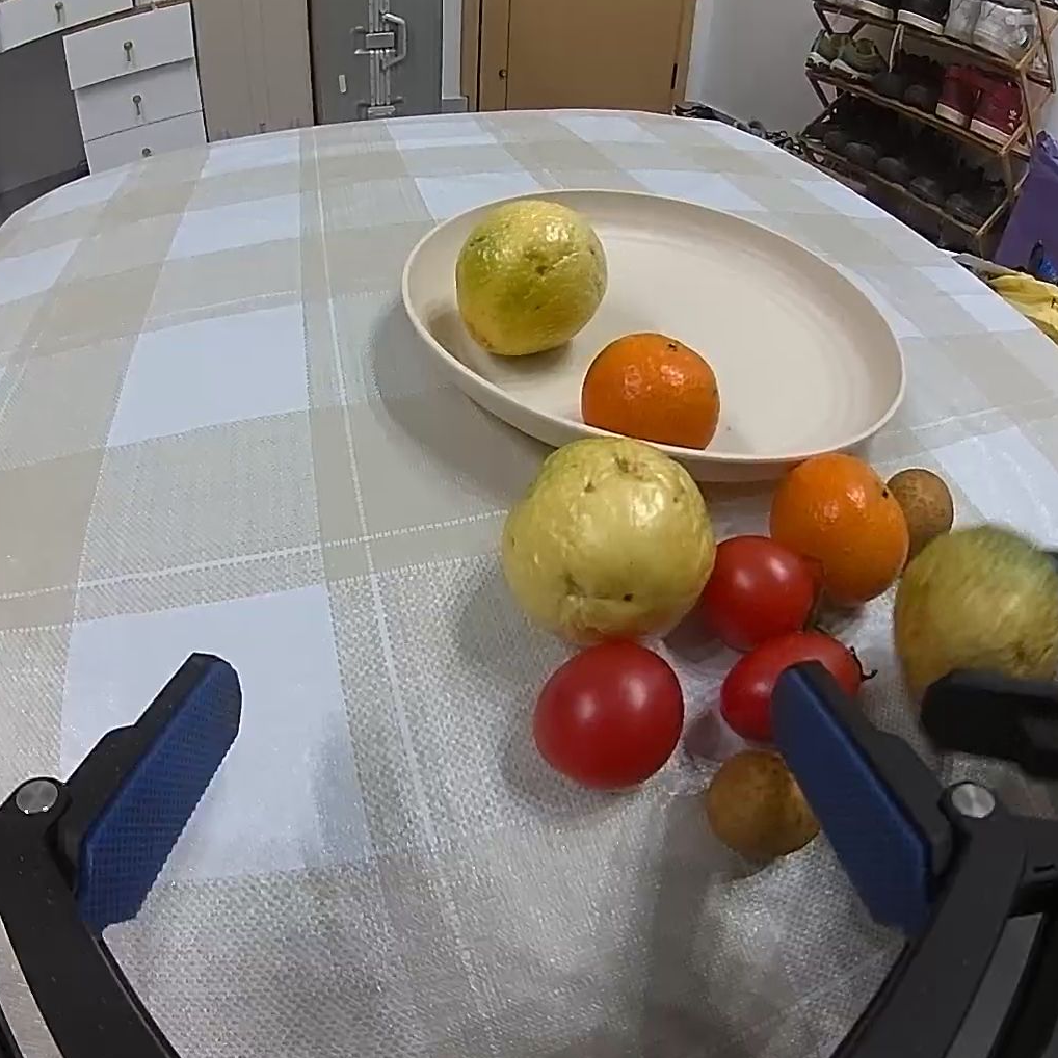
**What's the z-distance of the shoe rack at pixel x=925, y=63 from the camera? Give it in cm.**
about 126.7 cm

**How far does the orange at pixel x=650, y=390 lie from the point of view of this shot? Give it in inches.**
about 7.8 in

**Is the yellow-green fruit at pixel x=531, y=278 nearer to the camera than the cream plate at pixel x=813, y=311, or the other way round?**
the yellow-green fruit

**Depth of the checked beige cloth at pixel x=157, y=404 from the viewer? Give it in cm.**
about 24.3 cm

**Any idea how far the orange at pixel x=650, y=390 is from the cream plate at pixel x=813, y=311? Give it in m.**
about 0.159 m

